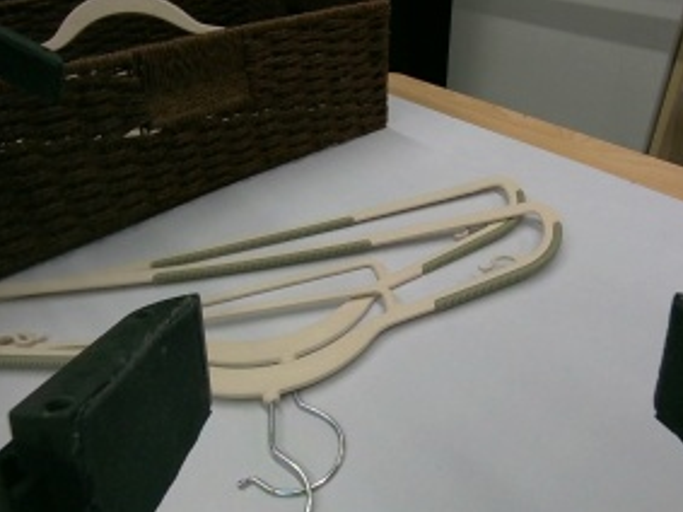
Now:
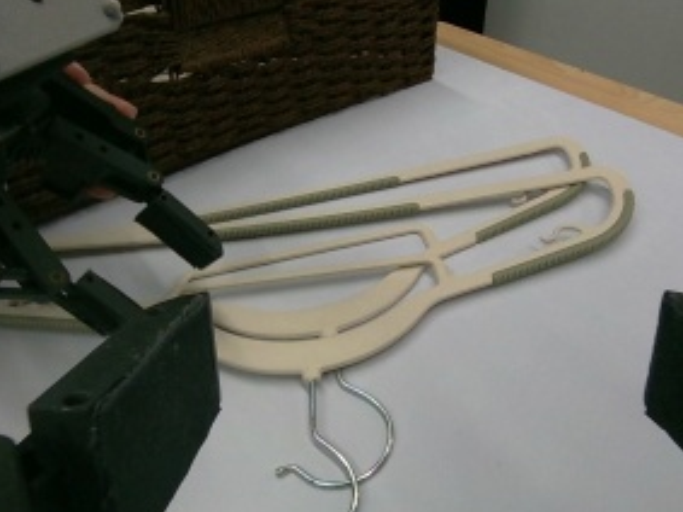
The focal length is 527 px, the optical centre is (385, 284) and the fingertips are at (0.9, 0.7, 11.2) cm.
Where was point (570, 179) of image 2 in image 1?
[507, 214]
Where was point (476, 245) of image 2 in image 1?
[422, 276]
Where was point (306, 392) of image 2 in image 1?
[266, 412]
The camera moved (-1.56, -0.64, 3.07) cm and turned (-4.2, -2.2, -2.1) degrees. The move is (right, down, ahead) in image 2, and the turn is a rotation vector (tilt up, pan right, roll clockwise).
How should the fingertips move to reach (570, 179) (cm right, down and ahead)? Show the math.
In image 1: (507, 214)
Lens distortion: small
Without the rotation = (507, 214) rotated by (4.2, 2.2, 2.1) degrees = (533, 178)
Disparity in x = 533 - 570 = -37 px
Pixels from centre = 533 - 385 = 148 px
Depth = (focal length · move right - pixels from centre · move ahead) / disparity = (527 · (-1.56) - 148 · 3.07) / (-37) = (-822.12 - 454.36) / (-37) = -1276.48 / (-37) = 34.5 cm
Right of the camera ≈ 12.3 cm
Down from the camera ≈ -6.9 cm
Offset = (right, down, depth) - fingertips = (12.3, -6.9, 34.5) - (0.9, 0.7, 11.2) = (11.4, -7.6, 23.3) cm
Would the fingertips close on that exact spot? no
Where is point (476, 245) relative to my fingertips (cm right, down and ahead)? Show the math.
In image 1: (422, 276)
Lens distortion: small
Without the rotation = (422, 276) rotated by (4.2, 2.2, 2.1) degrees = (444, 239)
Disparity in x = 444 - 476 = -32 px
Pixels from centre = 444 - 385 = 59 px
Depth = (focal length · move right - pixels from centre · move ahead) / disparity = (527 · (-1.56) - 59 · 3.07) / (-32) = (-822.12 - 181.13) / (-32) = -1003.25 / (-32) = 31.4 cm
Right of the camera = (x - centre x) · depth / focal length = (476 - 385) · 31.4 / 527 = 5.4 cm
Down from the camera = (y - centre y) · depth / focal length = (245 - 284) · 31.4 / 527 = -2.3 cm
Offset = (right, down, depth) - fingertips = (5.4, -2.3, 31.4) - (0.9, 0.7, 11.2) = (4.5, -3.0, 20.2) cm
Would the fingertips close on that exact spot? no
